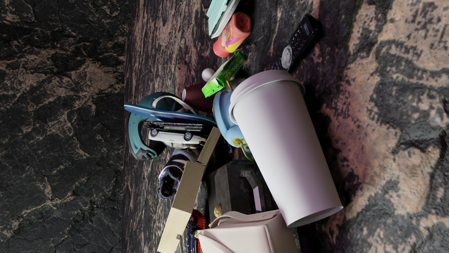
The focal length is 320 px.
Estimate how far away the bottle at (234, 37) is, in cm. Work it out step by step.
Opposite edges: (247, 14), (220, 56)
Real size across the line of sight ≈ 12.4 cm
Size in the image = sqrt((247 - 220)^2 + (56 - 14)^2) = 50 px
Distance = focal length * real size / size in the image = 320 * 12.4 / 50 = 79.4 cm
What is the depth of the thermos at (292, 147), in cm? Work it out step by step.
Opposite edges: (257, 73), (307, 224)
Real size across the line of sight ≈ 24.6 cm
Size in the image = sqrt((307 - 257)^2 + (224 - 73)^2) = 159 px
Distance = focal length * real size / size in the image = 320 * 24.6 / 159 = 49.5 cm
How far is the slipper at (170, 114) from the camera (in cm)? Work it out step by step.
Opposite edges: (125, 104), (216, 125)
Real size across the line of sight ≈ 27.1 cm
Size in the image = sqrt((216 - 125)^2 + (125 - 104)^2) = 93 px
Distance = focal length * real size / size in the image = 320 * 27.1 / 93 = 93.2 cm
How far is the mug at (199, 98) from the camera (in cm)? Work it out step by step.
Opposite edges: (181, 96), (214, 96)
Real size across the line of sight ≈ 9.7 cm
Size in the image = 214 - 181 = 33 px
Distance = focal length * real size / size in the image = 320 * 9.7 / 33 = 94.1 cm
